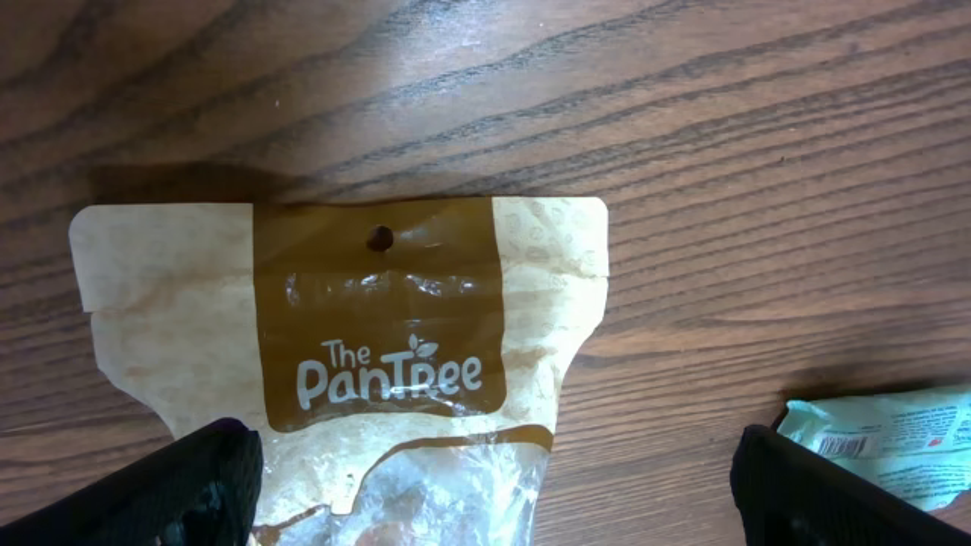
If the packet at pixel 375,326 were shoved straight away from the barcode, which way would it slide in the camera's view, left or right?
[A] left
[B] right
Answer: A
Want the barcode farther from the image centre? Push it from which side, left or right?
[A] right
[B] left
Answer: B
Relative to the packet at pixel 375,326, does the barcode belong to the background or the foreground of the shot?
[A] the foreground
[B] the background
Answer: B
Cutting a taut straight cable from the camera to each object, which object, the barcode or the packet at pixel 375,326, gets the longer cable?
[A] the barcode
[B] the packet
Answer: A
Printing this photo line by line beginning at the top, would the packet at pixel 375,326 start printing earlier than the barcode?
[A] yes
[B] no
Answer: A
